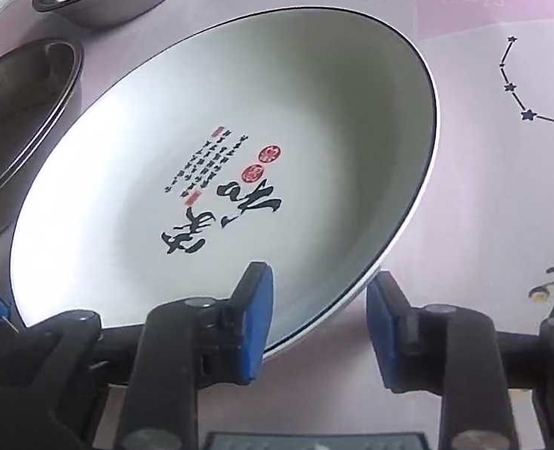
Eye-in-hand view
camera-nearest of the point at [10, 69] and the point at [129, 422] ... the point at [129, 422]
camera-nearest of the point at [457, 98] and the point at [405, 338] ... the point at [405, 338]
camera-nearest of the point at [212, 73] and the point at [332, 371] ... the point at [332, 371]
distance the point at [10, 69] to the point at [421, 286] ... 14 inches
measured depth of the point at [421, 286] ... 7 inches
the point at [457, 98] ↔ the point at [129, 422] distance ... 8 inches
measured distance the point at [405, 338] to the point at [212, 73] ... 7 inches
